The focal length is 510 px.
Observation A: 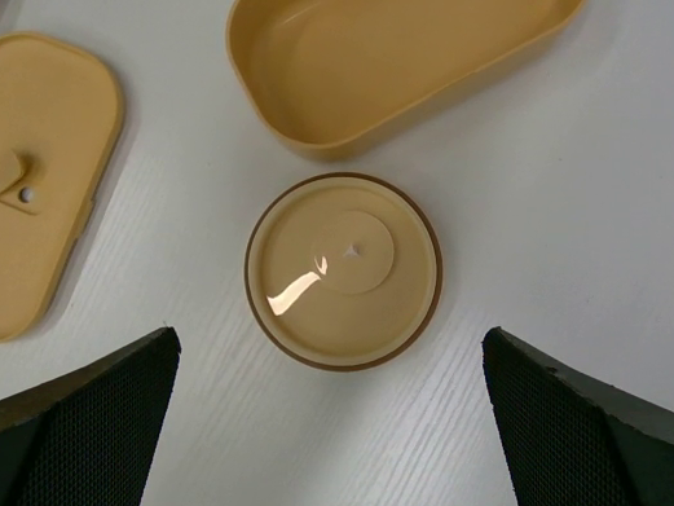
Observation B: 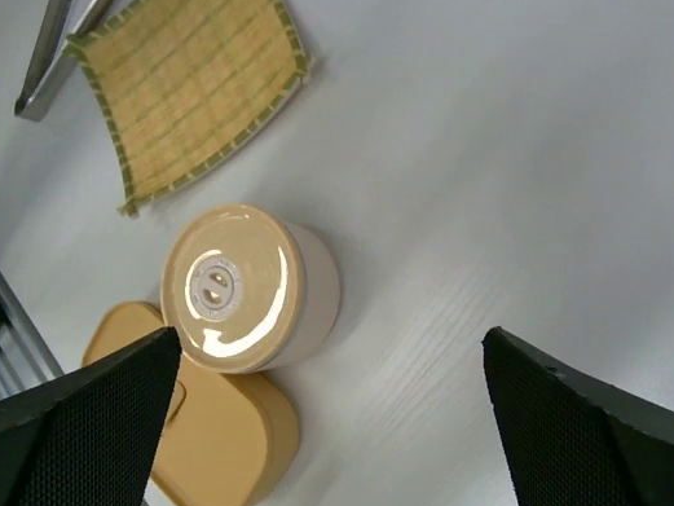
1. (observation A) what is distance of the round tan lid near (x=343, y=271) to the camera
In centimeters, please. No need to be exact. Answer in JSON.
{"value_cm": 28}
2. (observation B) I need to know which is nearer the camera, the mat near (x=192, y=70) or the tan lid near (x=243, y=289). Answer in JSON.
{"value": "tan lid"}
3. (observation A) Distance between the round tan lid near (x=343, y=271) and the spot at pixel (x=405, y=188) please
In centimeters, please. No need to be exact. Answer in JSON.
{"value_cm": 6}
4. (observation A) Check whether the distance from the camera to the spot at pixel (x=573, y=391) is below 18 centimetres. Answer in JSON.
{"value": true}
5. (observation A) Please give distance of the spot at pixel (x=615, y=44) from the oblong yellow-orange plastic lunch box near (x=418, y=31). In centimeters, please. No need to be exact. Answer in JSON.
{"value_cm": 11}
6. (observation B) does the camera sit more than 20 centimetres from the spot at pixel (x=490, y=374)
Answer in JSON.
{"value": false}
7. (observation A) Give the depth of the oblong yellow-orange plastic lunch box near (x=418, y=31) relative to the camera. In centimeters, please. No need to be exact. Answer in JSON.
{"value_cm": 30}
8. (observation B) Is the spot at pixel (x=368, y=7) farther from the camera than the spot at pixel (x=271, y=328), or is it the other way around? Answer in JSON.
{"value": "spot at pixel (x=368, y=7)"}
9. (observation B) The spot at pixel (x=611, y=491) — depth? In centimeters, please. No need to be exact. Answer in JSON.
{"value_cm": 8}
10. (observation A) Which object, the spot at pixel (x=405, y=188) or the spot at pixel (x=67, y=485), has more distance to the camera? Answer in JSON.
{"value": "spot at pixel (x=405, y=188)"}
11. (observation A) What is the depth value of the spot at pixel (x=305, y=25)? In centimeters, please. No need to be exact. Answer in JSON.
{"value_cm": 30}
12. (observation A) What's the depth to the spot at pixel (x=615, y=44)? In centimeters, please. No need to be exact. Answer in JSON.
{"value_cm": 29}
